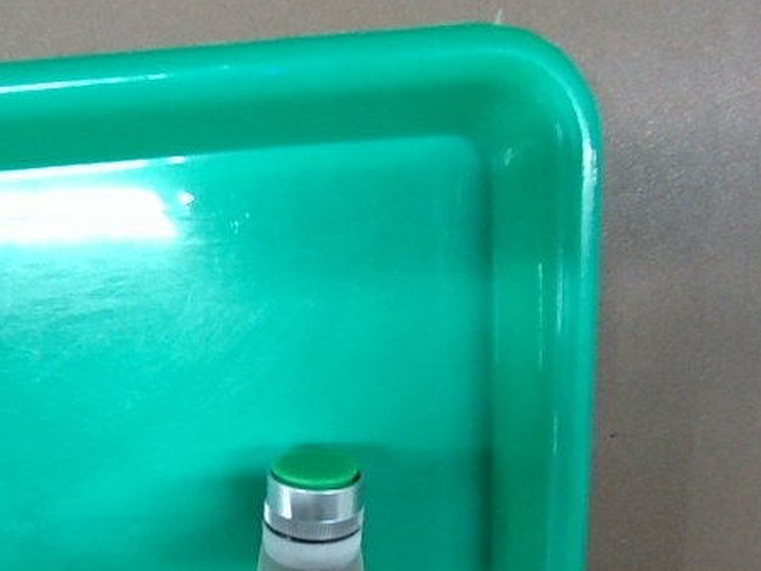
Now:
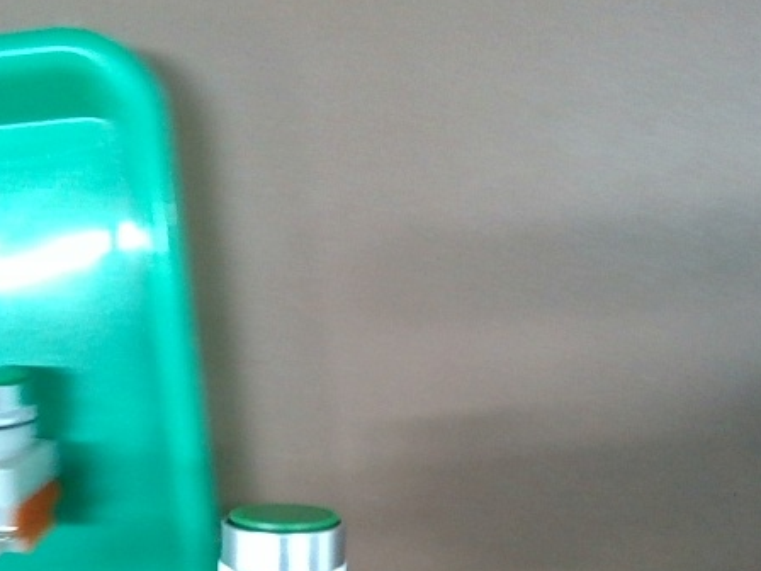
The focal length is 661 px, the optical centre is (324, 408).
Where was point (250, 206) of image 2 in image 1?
[626, 252]
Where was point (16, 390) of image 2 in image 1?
[351, 492]
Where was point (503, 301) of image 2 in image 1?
out of view
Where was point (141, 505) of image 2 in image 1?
out of view
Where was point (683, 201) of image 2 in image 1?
out of view
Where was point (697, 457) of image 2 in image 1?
out of view
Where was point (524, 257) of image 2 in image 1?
out of view
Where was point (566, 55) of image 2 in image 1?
out of view
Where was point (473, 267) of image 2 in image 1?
out of view
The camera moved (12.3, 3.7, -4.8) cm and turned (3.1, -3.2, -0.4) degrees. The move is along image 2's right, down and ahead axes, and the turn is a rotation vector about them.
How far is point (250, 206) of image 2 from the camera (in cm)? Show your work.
Match in image 1: (626, 252)
Lens distortion: small
Corrected for the turn = (626, 252) rotated by (-3.1, 3.2, 0.4) degrees = (669, 288)
Disparity in x = 669 - 250 = 419 px
Pixels from centre = 669 - 324 = 345 px
Depth = (focal length × move right - pixels from centre × move ahead) / disparity = (661 × 12.3 - 345 × (-4.8)) / 419 = (8130.3 - (-1656)) / 419 = 9786.3 / 419 = 23.4 cm
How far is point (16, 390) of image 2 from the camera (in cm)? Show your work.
Match in image 1: (351, 492)
Lens distortion: small
Corrected for the turn = (351, 492) rotated by (-3.1, 3.2, 0.4) degrees = (388, 529)
Disparity in x = 388 - 16 = 372 px
Pixels from centre = 388 - 324 = 64 px
Depth = (focal length × move right - pixels from centre × move ahead) / disparity = (661 × 12.3 - 64 × (-4.8)) / 372 = (8130.3 - (-307.2)) / 372 = 8437.5 / 372 = 22.7 cm
